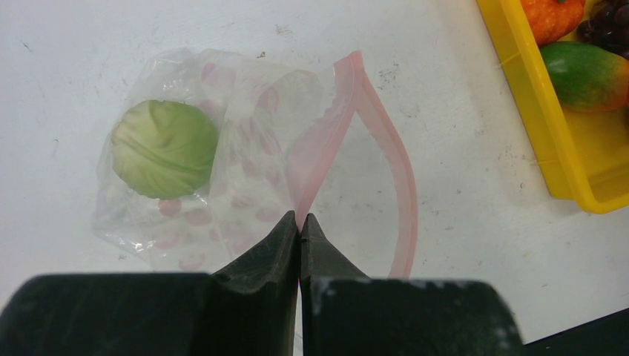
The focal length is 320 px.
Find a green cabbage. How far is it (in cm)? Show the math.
Position in the image: (165, 136)
Edge pixels: (152, 197), (172, 102)
Size in pixels = √((172 − 152)² + (197 − 102)²) = 97 px
Physical size ≈ 9.1 cm
Distance from the camera = focal length × physical size ÷ size in pixels = 320 × 9.1 ÷ 97 = 30.0 cm
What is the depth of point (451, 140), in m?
0.383
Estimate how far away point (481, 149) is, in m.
0.383
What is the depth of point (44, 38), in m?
0.370
